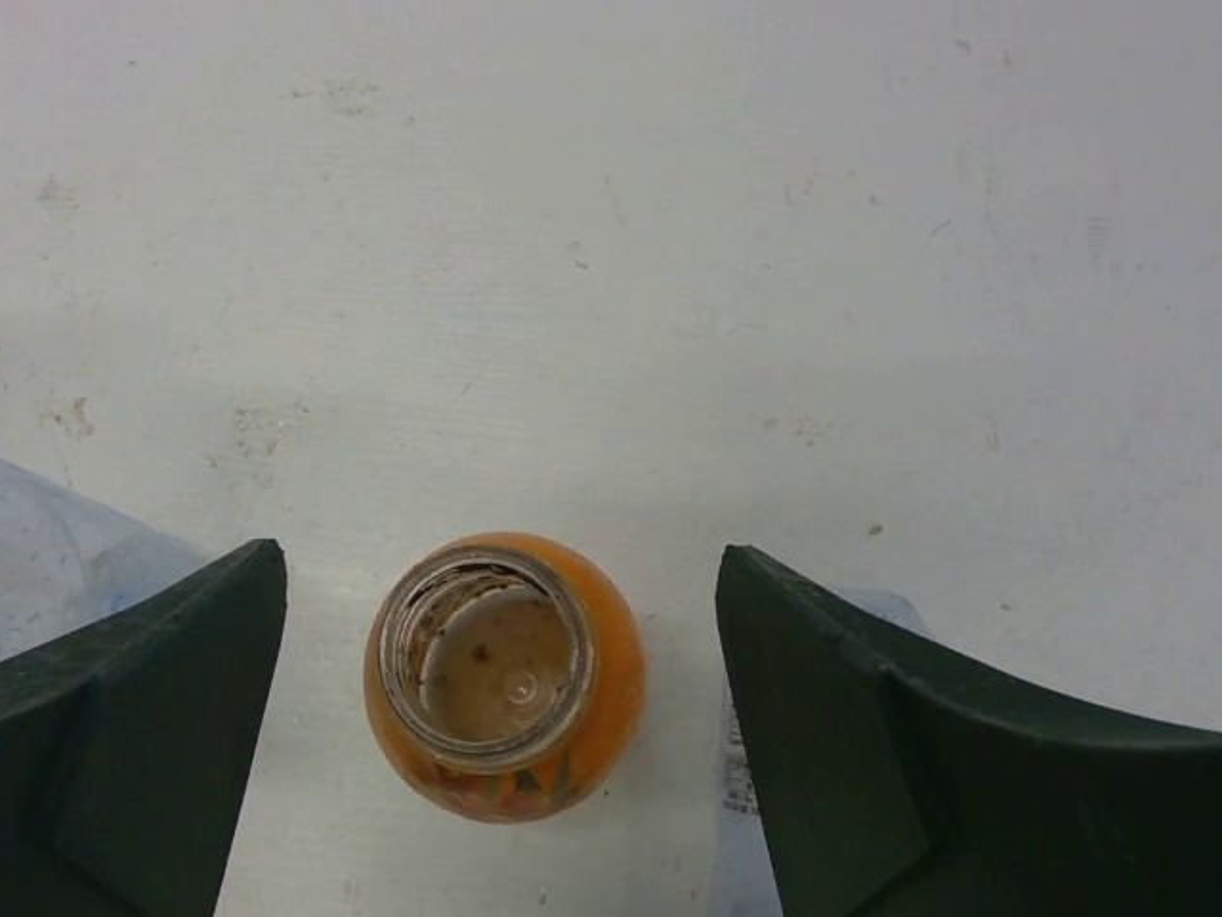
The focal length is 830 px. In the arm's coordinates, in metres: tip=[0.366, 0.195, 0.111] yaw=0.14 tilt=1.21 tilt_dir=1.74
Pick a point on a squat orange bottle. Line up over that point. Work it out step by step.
Squat orange bottle: at (505, 671)
Where the gripper would land: (500, 559)
Offset right in the image ≈ 0.001 m
Offset up in the image ≈ -0.019 m
Image right, in the arm's axes = (cos(yaw), sin(yaw)) = (cos(0.14), sin(0.14)) = (0.990, 0.140)
Image up, in the arm's axes = (-sin(yaw), cos(yaw)) = (-0.140, 0.990)
Move = offset right × image right + offset up × image up = 0.001 × (0.990, 0.140) + (-0.019) × (-0.140, 0.990) = (0.004, -0.019) m
New position = tip + move = (0.366, 0.195) + (0.004, -0.019) = (0.370, 0.176) m
Distance to move = √(0.004² + (-0.019)²) = 0.019 m
Lined up before moving (within 0.02 m)? 0.019 < 0.02, so yes
